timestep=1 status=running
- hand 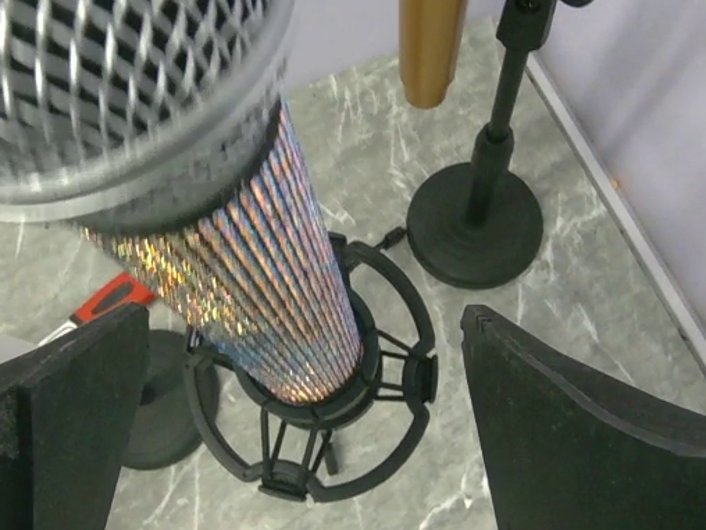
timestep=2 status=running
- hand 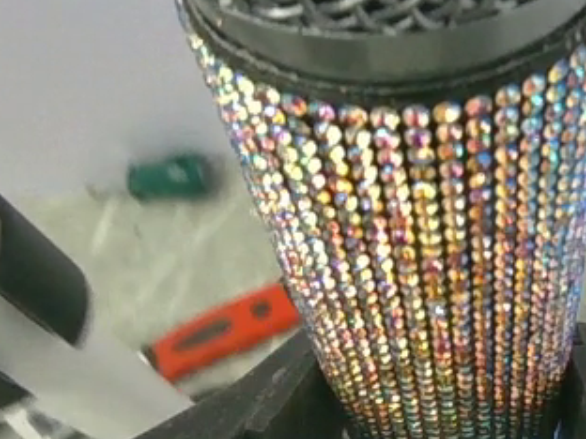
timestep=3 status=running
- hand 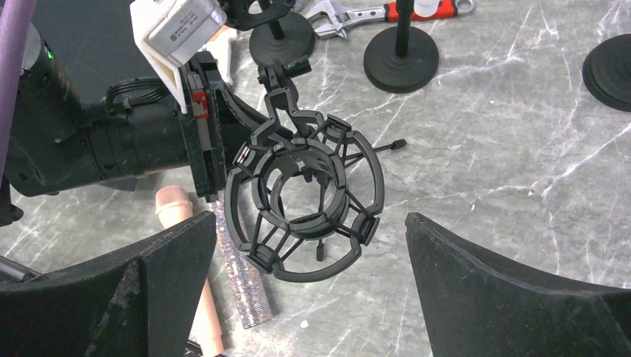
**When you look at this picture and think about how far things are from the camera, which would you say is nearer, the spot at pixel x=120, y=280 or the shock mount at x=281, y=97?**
spot at pixel x=120, y=280

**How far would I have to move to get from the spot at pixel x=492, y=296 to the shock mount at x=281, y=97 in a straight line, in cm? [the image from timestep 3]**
17.2

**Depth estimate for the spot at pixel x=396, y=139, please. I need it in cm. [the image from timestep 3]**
45.8

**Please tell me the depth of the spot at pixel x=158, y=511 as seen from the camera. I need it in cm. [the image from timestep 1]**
46.0

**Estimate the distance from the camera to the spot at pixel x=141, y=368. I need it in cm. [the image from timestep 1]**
14.3

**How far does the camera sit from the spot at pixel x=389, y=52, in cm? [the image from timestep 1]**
57.1

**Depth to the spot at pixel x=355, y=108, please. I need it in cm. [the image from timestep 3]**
48.1

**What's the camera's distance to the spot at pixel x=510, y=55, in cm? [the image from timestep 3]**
46.1

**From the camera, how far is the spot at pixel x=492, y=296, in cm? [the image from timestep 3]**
7.1

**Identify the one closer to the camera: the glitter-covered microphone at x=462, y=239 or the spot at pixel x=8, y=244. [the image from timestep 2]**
glitter-covered microphone at x=462, y=239

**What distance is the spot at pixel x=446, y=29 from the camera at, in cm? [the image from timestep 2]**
5.7

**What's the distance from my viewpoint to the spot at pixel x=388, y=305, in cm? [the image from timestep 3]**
40.2

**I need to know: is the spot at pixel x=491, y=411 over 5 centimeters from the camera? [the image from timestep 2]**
yes

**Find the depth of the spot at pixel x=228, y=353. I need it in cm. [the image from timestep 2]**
55.3

